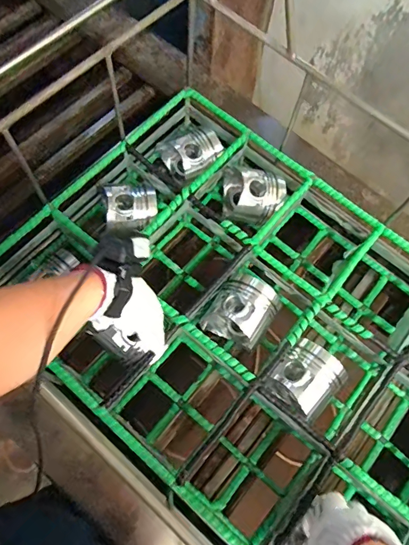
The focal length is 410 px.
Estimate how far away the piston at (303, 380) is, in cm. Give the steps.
Opposite edges: (324, 348), (279, 407)
Actual size ~ 10.7 cm
Apparent size = sqrt((324 - 279)**2 + (407 - 348)**2) = 74 px
Distance from the camera = focal length * actual size / apparent size = 410 * 10.7 / 74 = 59.3 cm
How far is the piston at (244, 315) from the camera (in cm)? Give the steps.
Opposite edges: (261, 278), (223, 338)
Actual size ~ 10.6 cm
Apparent size = sqrt((261 - 223)**2 + (338 - 278)**2) = 71 px
Distance from the camera = focal length * actual size / apparent size = 410 * 10.6 / 71 = 61.2 cm
